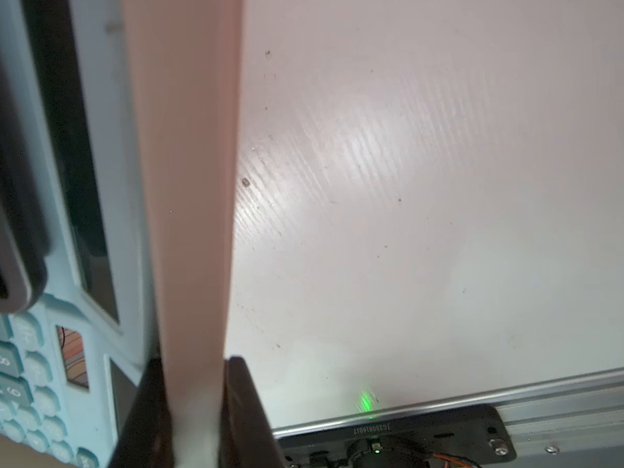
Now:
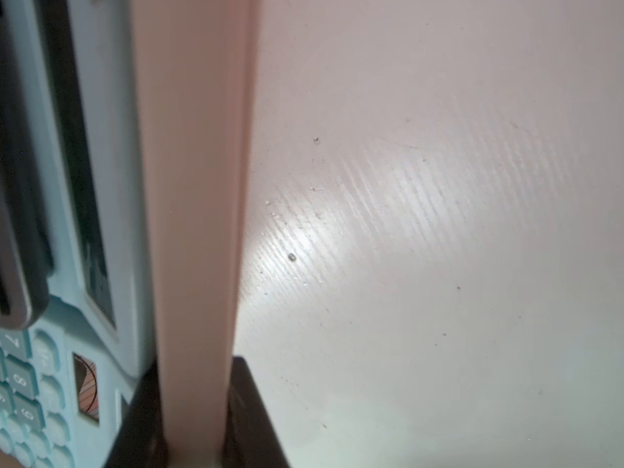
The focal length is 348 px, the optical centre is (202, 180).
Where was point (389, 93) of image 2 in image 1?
[340, 6]
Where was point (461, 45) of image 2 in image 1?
out of view
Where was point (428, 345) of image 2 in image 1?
[371, 261]
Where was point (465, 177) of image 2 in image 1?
[408, 93]
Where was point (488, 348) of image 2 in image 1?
[422, 259]
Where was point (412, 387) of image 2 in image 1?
[356, 302]
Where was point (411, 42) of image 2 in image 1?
out of view
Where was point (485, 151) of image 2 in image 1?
[427, 66]
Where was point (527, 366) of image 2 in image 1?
[453, 272]
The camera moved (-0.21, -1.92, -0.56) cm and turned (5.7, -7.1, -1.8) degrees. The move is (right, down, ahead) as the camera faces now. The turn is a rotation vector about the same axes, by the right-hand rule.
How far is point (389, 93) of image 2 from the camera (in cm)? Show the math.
Same point in image 1: (340, 6)
Lens distortion: small, but non-square pixels can throw off triangulation
Depth ≈ 16.5 cm
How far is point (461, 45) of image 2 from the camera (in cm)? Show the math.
Same point in image 1: out of view, so can't triangulate
Depth ≈ 15.0 cm
